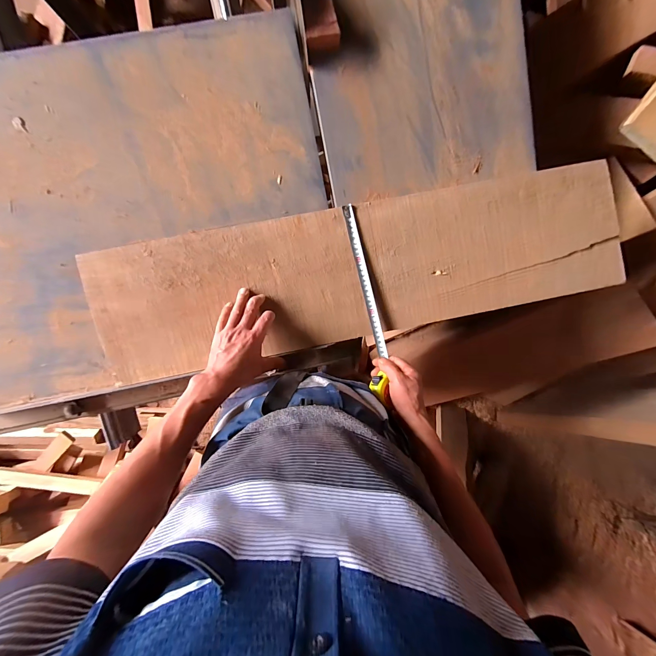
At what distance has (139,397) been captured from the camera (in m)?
0.581

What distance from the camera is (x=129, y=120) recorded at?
52.8cm

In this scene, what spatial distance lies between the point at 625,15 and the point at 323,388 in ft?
3.526

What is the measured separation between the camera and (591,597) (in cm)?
113.1

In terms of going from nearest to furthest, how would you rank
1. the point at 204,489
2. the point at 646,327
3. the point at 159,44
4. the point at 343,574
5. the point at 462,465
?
the point at 343,574, the point at 204,489, the point at 159,44, the point at 646,327, the point at 462,465

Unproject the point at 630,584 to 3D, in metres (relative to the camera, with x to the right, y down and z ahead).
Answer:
(1.161, 0.985, 1.154)

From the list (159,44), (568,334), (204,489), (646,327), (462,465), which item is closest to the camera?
(204,489)

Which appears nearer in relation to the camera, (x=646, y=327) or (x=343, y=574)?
(x=343, y=574)

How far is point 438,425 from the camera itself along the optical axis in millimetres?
1253

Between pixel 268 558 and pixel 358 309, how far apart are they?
42.4 centimetres

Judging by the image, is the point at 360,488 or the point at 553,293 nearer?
the point at 360,488

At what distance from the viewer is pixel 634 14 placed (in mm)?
674

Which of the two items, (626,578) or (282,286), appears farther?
(626,578)

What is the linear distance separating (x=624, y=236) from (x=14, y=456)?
2084 mm

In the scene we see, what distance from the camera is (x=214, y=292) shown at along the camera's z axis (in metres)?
0.545

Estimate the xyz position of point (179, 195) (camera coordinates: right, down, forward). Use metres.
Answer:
(-0.268, -0.240, 0.544)

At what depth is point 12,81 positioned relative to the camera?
20.17 inches

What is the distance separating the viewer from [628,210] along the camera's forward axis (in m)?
0.718

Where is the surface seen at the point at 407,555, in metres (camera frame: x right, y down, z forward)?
(0.060, 0.171, 0.226)

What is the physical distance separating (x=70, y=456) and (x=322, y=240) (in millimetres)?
1192

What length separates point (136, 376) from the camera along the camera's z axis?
554mm

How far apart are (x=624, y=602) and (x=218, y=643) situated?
5.768 ft

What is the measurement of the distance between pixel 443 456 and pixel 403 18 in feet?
2.453
